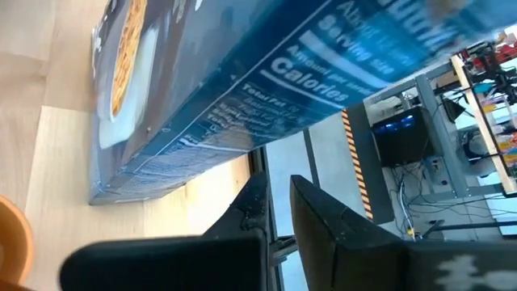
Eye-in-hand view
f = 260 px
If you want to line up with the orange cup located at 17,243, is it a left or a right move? It's left for the orange cup located at 17,243.
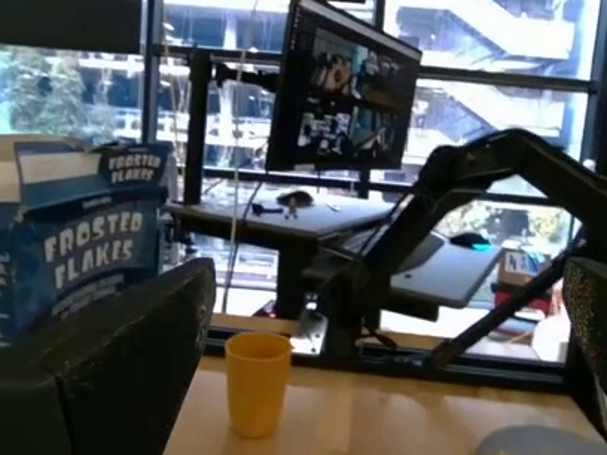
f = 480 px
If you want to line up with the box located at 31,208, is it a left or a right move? It's left for the box located at 31,208.
